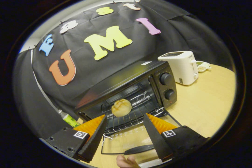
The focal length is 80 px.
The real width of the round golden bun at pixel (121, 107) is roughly 6.6 centimetres.
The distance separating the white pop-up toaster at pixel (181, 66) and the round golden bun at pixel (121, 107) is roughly 29.1 centimetres.
